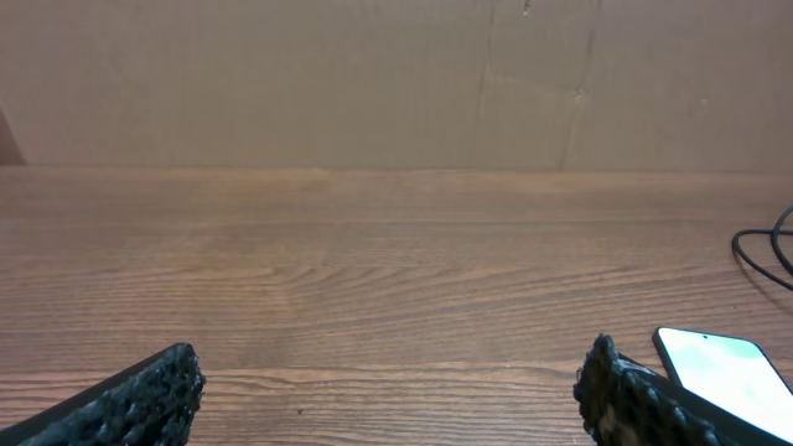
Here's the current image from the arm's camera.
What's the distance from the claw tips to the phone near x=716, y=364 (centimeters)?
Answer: 32.8
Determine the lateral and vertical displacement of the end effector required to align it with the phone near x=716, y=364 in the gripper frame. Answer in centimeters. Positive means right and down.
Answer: 24.3, 15.7
